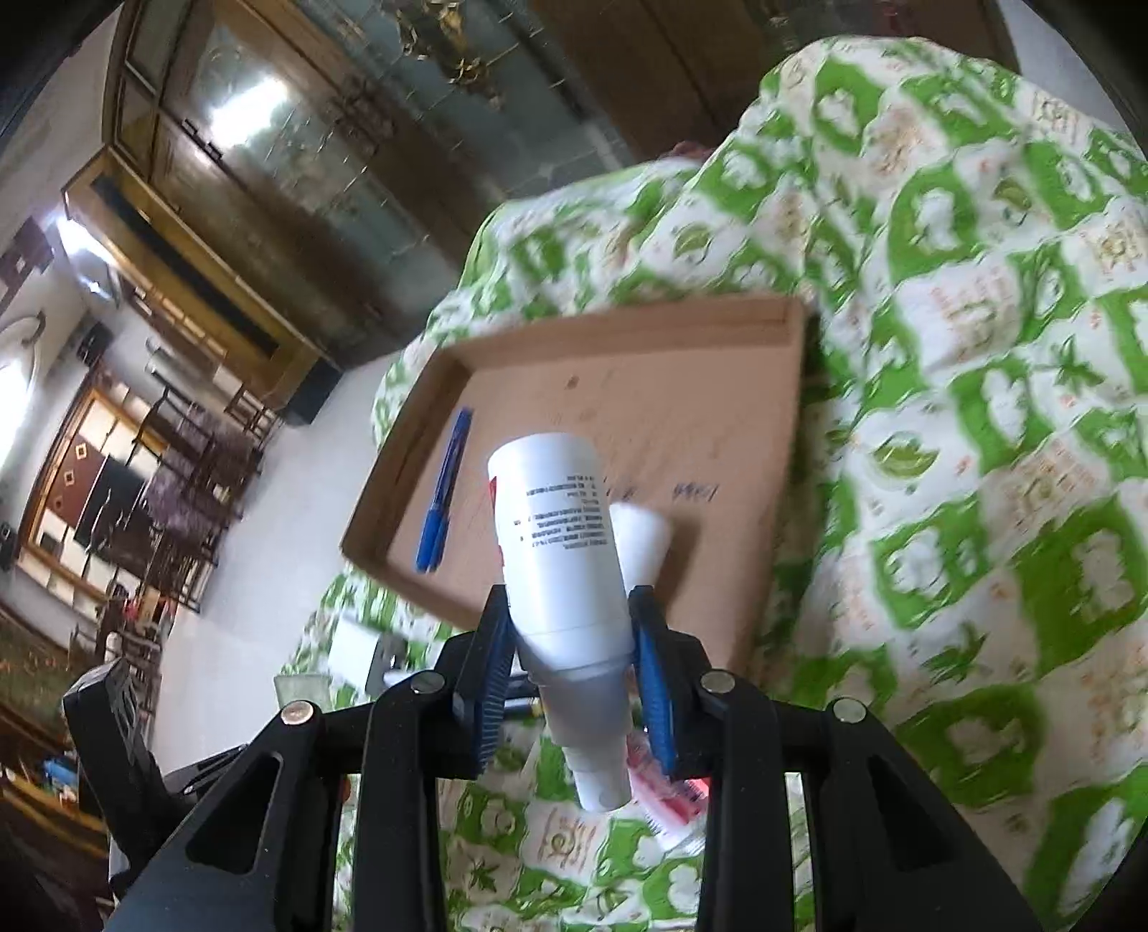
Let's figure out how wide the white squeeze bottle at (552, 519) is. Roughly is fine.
Roughly 3 centimetres
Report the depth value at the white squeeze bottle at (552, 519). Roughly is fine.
Roughly 10 centimetres
